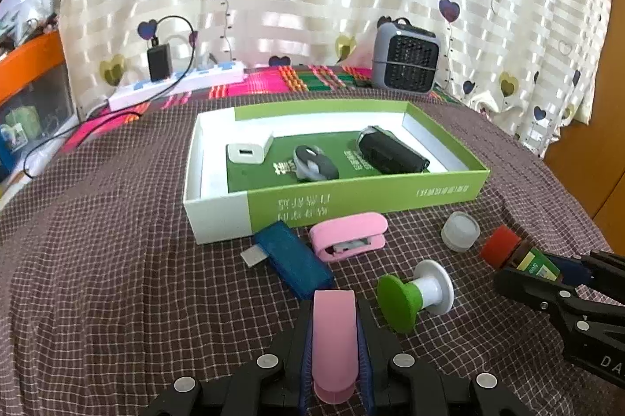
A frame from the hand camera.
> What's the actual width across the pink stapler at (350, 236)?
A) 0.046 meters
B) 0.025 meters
B
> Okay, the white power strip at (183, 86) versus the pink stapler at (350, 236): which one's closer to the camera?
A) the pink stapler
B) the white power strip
A
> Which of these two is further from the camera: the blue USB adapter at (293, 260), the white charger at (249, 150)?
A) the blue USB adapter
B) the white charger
B
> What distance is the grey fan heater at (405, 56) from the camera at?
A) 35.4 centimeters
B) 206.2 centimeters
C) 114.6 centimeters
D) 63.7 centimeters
A
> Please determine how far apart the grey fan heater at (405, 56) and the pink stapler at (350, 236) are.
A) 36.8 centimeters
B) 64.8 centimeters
A
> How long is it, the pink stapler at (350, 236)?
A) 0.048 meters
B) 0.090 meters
A
